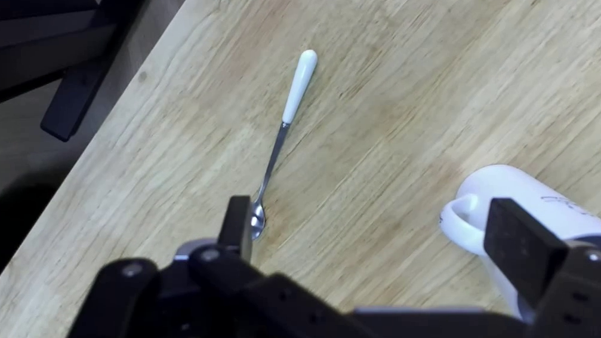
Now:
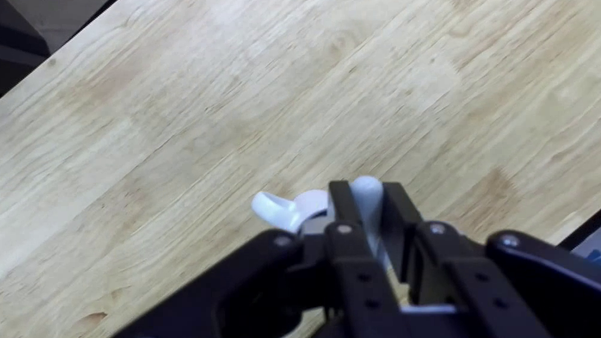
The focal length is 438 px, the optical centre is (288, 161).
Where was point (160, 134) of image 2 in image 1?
[290, 135]
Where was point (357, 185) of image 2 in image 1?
moved
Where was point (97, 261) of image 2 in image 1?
hidden
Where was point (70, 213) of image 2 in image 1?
[208, 238]
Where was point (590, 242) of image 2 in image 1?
out of view
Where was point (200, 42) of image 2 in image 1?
[319, 9]
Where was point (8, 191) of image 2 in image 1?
[136, 227]
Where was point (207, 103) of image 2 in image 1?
[341, 87]
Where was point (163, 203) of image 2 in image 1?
[307, 211]
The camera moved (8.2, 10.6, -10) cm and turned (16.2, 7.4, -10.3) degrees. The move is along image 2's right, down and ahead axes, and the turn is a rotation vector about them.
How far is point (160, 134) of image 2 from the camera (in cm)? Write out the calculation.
Same point in image 1: (290, 135)
Lens distortion: small
Corrected for the turn = (290, 135) rotated by (-16.2, -7.4, 10.3) degrees = (226, 256)
Parallax in y = 256 - 134 = 122 px
Pixels from centre = 256 - 161 = 95 px
Depth = (focal length * move down - pixels from centre * move ahead) / parallax = (438 * 10.6 - 95 * (-10)) / 122 = (4642.8 - (-950)) / 122 = 5592.8 / 122 = 45.8 cm
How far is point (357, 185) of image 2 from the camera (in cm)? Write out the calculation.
Same point in image 1: it moved, so can't triangulate
Depth by eye: about 16.5 cm
